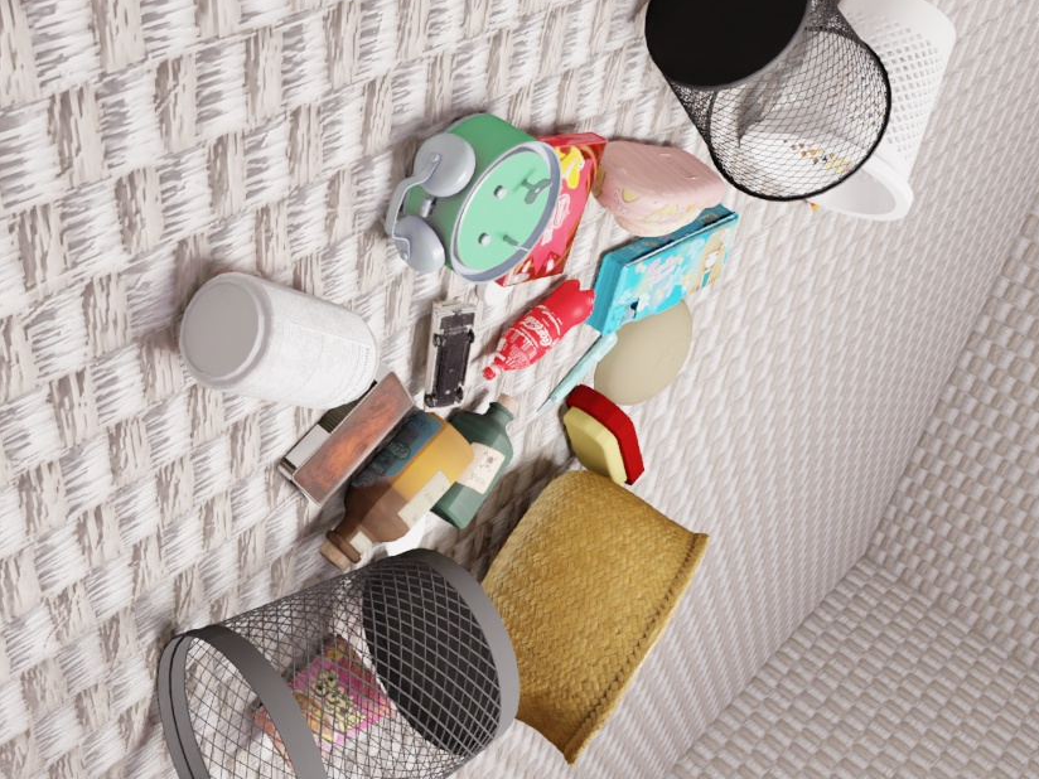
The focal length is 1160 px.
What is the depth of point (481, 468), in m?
1.083
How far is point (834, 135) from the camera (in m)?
1.439
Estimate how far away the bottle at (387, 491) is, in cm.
103.2
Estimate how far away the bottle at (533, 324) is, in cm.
111.2
